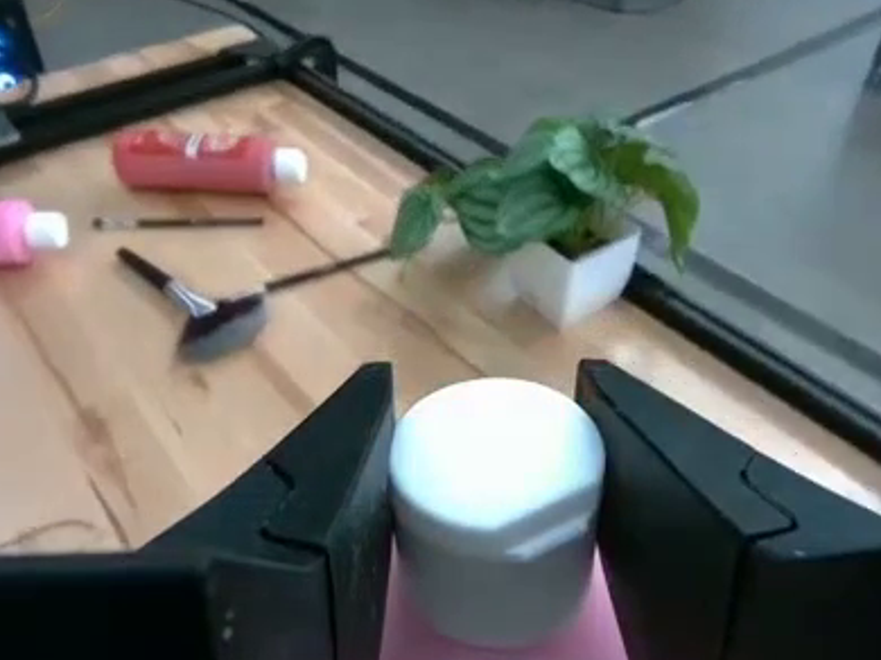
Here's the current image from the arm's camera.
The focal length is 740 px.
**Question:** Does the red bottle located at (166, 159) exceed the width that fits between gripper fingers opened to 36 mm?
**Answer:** Yes.

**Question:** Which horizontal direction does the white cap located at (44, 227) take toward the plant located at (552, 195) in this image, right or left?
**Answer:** Right.

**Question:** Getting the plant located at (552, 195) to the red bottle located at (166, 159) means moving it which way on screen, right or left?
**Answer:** Left.

